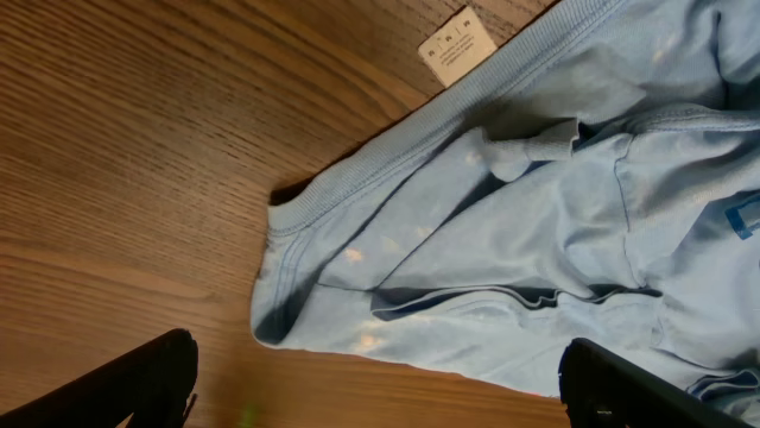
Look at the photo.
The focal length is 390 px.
Question: How far is the fingertip position from the fabric located at x=537, y=220, in cm? Roughly is fine.
Answer: 15 centimeters

